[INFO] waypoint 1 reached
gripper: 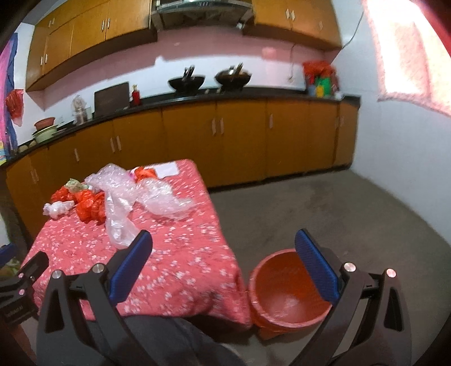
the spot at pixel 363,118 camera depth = 128.3 cm
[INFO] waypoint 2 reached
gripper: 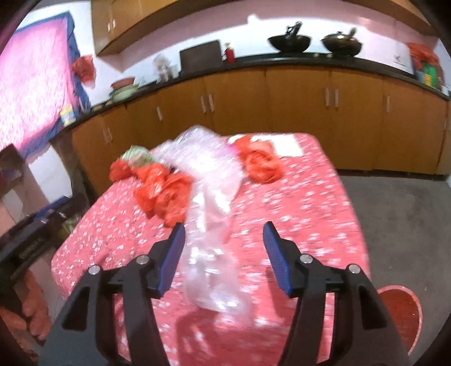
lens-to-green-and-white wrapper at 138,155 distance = 31.1 cm
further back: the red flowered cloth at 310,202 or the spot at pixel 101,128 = the spot at pixel 101,128
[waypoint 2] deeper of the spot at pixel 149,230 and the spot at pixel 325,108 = the spot at pixel 325,108
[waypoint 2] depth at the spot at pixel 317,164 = 31.8 cm
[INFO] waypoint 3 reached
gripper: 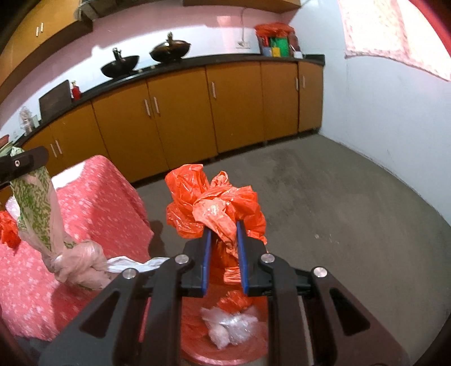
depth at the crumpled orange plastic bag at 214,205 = 11.3 cm
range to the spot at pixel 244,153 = 138.4 cm
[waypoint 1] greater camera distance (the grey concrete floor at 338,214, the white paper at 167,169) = the grey concrete floor
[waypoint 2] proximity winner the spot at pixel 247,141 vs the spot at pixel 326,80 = the spot at pixel 247,141
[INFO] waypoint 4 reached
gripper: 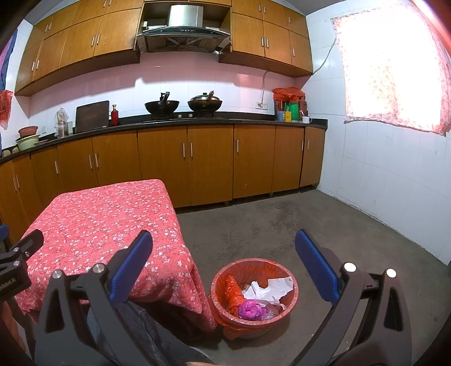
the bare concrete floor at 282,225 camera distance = 125.8 cm
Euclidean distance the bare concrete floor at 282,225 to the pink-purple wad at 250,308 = 92.4 cm
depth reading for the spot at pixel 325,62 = 141.5 cm
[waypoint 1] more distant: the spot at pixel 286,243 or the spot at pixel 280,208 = the spot at pixel 280,208
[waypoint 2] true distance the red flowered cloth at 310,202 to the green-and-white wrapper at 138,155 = 32.2 cm
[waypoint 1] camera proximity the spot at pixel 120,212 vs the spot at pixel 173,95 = the spot at pixel 120,212
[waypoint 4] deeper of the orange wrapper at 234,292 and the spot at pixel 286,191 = the spot at pixel 286,191
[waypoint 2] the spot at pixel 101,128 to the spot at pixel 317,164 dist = 136.4 cm
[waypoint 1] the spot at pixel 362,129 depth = 134.6 cm
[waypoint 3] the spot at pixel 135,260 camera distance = 40.2 cm
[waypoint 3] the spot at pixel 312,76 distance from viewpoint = 118.9 cm
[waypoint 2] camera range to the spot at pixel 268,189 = 28.7 cm
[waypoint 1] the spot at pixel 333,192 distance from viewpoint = 127.2 cm
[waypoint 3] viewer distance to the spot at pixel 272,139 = 140.7 cm
